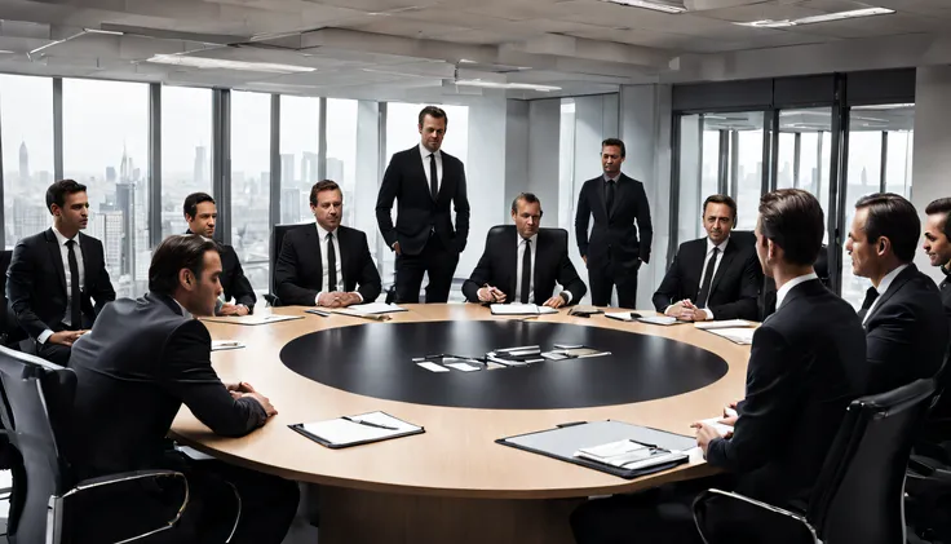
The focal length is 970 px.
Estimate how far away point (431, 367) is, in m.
4.129
